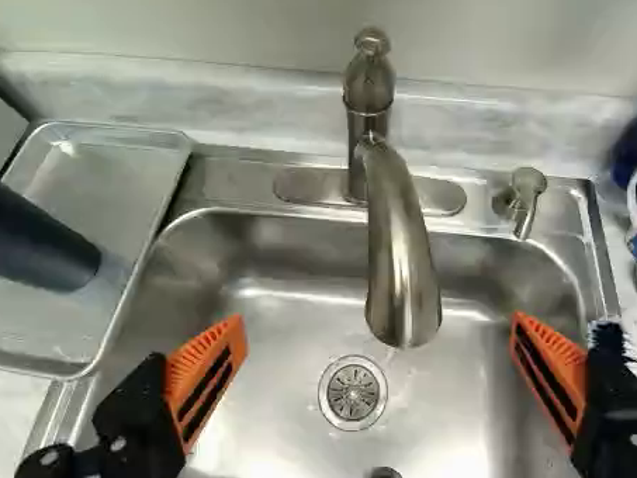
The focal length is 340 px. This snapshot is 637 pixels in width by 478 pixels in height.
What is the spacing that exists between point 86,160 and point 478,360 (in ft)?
2.180

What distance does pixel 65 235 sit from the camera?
1.351ft

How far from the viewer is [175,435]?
12.8 cm

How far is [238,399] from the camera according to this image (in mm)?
564

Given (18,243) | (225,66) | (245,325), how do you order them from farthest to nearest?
(245,325)
(225,66)
(18,243)

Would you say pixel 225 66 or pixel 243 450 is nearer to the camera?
pixel 225 66

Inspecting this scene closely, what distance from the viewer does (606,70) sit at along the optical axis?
337mm

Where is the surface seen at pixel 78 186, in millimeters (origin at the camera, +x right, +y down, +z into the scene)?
(-324, -72, 521)

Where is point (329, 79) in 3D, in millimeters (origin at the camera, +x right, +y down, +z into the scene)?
(16, -199, 427)

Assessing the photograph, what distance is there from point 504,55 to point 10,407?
67.7 cm

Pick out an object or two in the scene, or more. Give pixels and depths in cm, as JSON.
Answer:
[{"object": "tray", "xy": [111, 187], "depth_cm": 51.1}, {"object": "dark cup", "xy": [16, 235], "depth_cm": 35.7}]

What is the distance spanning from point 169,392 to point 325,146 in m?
0.419

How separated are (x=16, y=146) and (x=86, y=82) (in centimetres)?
13.7

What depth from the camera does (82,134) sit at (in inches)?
21.60

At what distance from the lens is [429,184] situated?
1.468 ft

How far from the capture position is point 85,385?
0.419 meters

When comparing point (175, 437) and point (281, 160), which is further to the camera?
point (281, 160)

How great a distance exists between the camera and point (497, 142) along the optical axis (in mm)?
427
